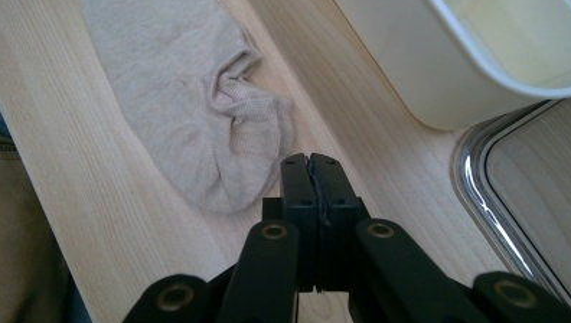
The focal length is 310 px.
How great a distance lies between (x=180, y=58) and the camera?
0.190 metres

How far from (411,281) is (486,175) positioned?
0.155m

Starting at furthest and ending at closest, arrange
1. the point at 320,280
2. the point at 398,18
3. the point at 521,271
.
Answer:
the point at 521,271 > the point at 398,18 > the point at 320,280

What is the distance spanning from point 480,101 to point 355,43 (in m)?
0.089

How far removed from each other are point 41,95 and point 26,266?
10.8 cm

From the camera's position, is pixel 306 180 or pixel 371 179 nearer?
pixel 306 180

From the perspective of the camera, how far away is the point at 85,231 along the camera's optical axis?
7.05 inches

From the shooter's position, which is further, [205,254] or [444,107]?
[205,254]

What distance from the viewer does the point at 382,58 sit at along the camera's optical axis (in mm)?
166

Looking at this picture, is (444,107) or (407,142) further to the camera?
(407,142)

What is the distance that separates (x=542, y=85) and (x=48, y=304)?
0.318 meters

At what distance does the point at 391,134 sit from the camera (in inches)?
7.01

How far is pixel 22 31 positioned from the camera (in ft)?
0.649

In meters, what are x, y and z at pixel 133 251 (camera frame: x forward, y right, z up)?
(0.176, -0.086, -0.051)

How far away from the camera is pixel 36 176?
185 millimetres

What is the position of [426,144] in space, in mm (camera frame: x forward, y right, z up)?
(177, 79, 9)

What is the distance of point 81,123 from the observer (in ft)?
0.616

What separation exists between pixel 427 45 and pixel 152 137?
0.151 meters

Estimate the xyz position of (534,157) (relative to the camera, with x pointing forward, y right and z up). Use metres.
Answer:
(0.174, 0.137, 0.002)

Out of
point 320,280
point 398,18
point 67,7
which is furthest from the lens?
point 67,7

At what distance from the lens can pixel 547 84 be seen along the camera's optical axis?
158 millimetres

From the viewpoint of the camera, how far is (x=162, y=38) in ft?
0.630

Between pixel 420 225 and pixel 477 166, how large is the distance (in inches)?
1.80
